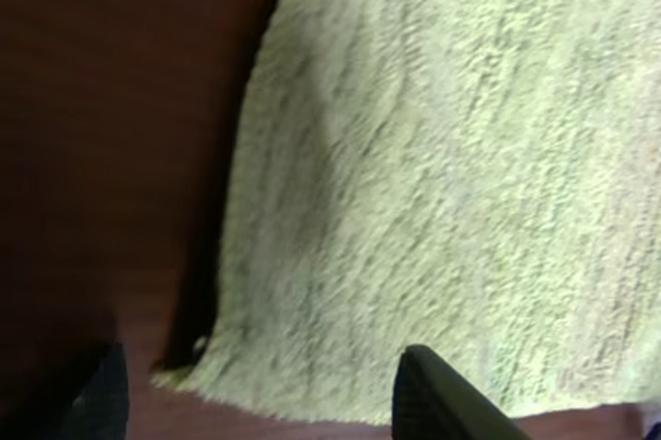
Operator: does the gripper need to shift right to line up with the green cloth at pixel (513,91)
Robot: yes
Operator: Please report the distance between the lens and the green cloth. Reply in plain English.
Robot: Measured from the camera, the green cloth is 0.149m away.
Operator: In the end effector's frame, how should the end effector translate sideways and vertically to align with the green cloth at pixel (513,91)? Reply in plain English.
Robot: The alignment correction needed for the green cloth at pixel (513,91) in the end effector's frame is 0.065m right and 0.021m up.
